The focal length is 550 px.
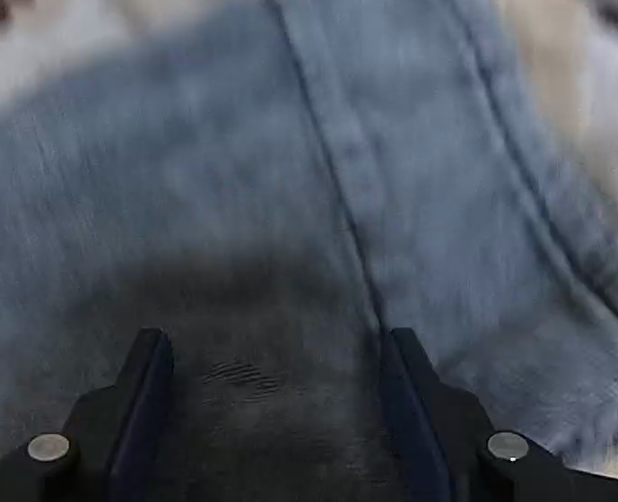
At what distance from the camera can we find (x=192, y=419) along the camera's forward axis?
128 millimetres

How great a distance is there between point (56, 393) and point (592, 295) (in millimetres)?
143

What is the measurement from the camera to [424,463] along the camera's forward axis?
0.088m

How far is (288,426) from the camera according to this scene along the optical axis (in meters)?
0.125

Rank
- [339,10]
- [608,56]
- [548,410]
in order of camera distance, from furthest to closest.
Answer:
[339,10]
[608,56]
[548,410]

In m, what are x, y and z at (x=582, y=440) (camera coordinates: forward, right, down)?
(0.108, 0.062, 0.043)

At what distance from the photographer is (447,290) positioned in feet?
0.439

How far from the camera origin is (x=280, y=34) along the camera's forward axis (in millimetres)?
164

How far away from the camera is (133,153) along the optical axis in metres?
0.160

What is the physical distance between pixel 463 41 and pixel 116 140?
111 millimetres

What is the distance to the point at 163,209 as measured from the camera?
153 millimetres

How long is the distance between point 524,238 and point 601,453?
0.189 feet

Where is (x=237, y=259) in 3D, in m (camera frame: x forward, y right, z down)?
(0.144, -0.019, 0.002)

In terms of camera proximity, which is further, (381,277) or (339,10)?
(339,10)

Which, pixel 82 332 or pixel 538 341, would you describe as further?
pixel 82 332

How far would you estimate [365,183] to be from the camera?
145mm

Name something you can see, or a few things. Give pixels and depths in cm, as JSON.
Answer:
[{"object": "jeans", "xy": [183, 196], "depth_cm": 15.3}]

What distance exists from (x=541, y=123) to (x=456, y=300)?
0.056 m
